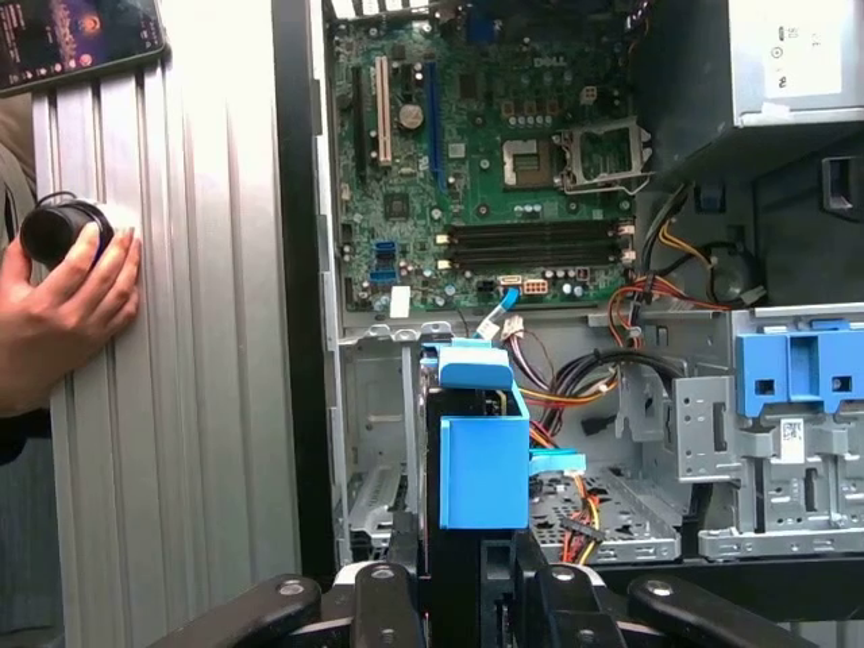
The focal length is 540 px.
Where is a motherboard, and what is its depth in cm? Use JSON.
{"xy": [490, 142], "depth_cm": 44.3}
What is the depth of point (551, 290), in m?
0.445
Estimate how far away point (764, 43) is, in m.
0.301
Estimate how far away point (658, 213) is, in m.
0.452
